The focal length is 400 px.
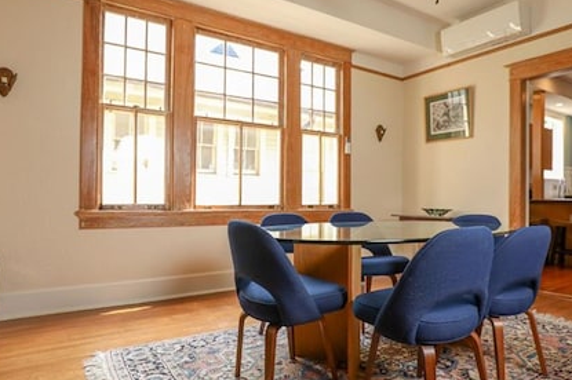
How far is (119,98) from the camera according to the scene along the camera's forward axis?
3.80 metres

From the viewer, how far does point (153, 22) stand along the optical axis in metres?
3.93

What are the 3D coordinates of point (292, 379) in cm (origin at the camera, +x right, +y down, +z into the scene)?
(4, 100, 210)

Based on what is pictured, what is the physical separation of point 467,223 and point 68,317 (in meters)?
3.27

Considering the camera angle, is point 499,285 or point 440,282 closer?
point 440,282

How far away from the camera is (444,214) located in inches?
185

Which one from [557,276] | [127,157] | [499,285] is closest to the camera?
[499,285]

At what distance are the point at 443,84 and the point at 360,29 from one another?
4.68 feet

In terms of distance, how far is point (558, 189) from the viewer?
7.92 m

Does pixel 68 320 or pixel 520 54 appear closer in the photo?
pixel 68 320

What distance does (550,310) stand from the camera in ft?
10.7

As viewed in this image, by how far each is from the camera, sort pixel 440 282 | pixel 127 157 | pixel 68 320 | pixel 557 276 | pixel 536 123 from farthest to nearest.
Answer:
pixel 536 123
pixel 557 276
pixel 127 157
pixel 68 320
pixel 440 282

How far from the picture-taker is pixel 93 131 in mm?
3599

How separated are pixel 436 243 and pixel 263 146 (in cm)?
327

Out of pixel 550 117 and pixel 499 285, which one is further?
pixel 550 117

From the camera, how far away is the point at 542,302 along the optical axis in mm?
3565

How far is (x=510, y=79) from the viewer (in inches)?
167

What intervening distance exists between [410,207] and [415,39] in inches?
88.1

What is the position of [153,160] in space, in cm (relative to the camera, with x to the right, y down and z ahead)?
(-126, -29, 393)

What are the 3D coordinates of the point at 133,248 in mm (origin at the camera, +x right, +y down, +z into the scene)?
(-1392, 539, 3767)

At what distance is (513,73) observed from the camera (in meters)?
4.21

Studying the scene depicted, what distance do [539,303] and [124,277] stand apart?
3.84 m

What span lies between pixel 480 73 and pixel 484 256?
3772 mm
